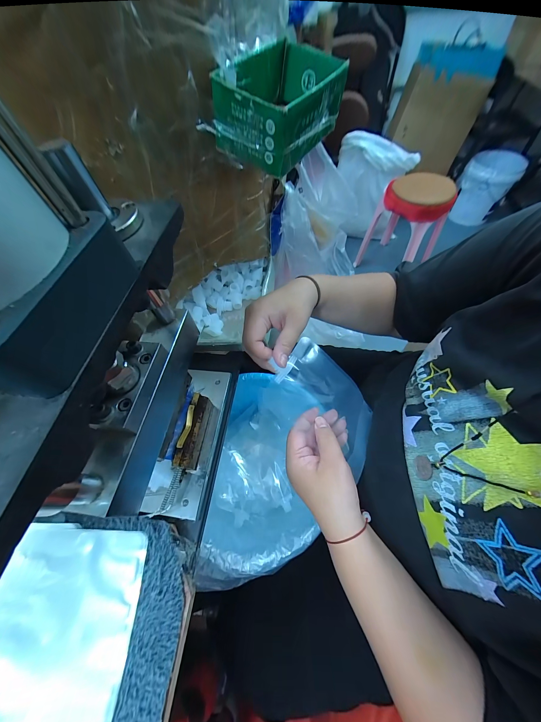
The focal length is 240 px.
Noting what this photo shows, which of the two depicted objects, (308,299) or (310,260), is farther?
(310,260)

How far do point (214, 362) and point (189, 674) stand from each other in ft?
2.402

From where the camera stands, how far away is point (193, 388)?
42.0 cm

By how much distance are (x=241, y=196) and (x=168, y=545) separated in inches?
19.33

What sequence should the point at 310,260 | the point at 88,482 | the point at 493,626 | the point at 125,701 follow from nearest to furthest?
1. the point at 88,482
2. the point at 493,626
3. the point at 125,701
4. the point at 310,260

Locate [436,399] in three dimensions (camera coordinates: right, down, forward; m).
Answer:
(0.191, 0.045, 0.276)

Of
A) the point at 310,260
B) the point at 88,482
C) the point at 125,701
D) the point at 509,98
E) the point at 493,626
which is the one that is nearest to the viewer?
the point at 88,482

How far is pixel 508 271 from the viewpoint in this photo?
0.236 metres

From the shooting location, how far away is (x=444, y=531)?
0.234m

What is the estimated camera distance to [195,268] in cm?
39.3

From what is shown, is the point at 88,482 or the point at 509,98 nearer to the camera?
the point at 88,482

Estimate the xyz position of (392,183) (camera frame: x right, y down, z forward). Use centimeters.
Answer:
(55.5, -80.4, 109.2)

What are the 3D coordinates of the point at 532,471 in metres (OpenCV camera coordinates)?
(0.207, 0.088, 0.190)

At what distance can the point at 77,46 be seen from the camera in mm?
195

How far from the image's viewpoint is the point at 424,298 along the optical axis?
0.349m

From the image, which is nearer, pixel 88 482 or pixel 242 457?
pixel 88 482

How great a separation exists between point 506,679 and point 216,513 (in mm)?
451

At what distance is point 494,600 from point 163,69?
557 millimetres

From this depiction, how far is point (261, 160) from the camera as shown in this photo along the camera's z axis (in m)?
0.272

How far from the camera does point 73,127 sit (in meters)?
0.218

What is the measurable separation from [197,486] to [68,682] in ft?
0.675

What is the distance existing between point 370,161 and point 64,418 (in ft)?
5.219

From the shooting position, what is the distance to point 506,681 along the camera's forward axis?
7.34 inches
